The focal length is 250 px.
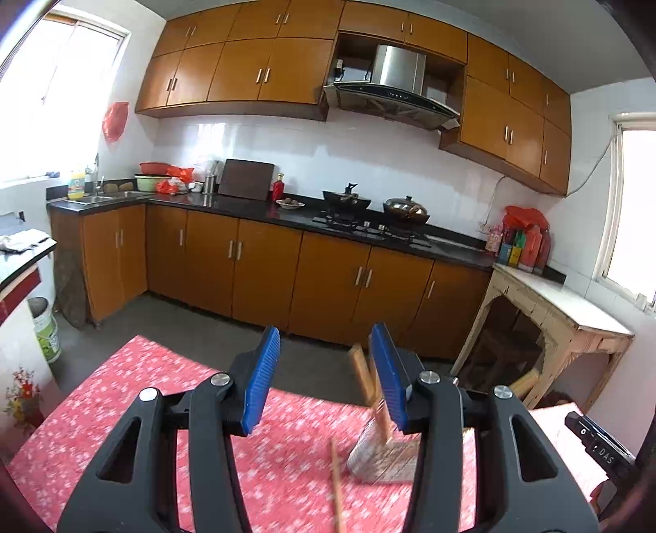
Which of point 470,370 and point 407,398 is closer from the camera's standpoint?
point 407,398

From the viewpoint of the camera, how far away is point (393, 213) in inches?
59.92

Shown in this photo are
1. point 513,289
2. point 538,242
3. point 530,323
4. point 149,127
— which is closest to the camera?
point 513,289

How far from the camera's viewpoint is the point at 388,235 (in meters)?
1.466

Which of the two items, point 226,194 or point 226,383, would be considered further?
point 226,194

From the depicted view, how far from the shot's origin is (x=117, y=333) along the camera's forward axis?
3.594 feet

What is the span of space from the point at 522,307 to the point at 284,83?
6.075 ft

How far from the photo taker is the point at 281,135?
1.746 meters

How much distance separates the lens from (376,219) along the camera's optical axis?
5.391ft

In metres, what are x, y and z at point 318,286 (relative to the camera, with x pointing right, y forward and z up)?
(-0.051, 1.450, -0.117)

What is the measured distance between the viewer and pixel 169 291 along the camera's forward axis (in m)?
1.575

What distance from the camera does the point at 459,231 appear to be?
1.832 m

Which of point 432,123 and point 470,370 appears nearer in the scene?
point 470,370

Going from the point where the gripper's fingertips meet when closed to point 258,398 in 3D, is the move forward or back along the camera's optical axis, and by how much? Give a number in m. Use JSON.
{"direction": "back", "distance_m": 0.051}

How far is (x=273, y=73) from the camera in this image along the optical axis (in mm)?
1266

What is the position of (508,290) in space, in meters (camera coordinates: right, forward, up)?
(0.961, 1.091, -0.130)

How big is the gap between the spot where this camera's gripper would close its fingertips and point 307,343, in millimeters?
1530

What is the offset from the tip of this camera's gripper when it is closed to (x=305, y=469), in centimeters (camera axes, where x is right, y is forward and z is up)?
(-3.1, 15.1, -26.2)

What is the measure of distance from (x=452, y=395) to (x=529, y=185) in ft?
7.858

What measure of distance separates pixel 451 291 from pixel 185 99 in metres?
2.265

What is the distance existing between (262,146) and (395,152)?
1.019 m

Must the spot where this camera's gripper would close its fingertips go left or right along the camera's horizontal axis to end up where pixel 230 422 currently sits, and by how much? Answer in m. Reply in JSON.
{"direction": "left", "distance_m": 0.029}

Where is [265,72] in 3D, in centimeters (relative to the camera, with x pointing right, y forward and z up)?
(-40.6, 126.6, 127.4)

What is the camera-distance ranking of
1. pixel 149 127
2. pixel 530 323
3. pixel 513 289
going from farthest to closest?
pixel 149 127 > pixel 530 323 > pixel 513 289

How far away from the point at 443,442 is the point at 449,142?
1877mm

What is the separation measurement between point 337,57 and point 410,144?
866mm

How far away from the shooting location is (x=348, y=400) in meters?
1.172
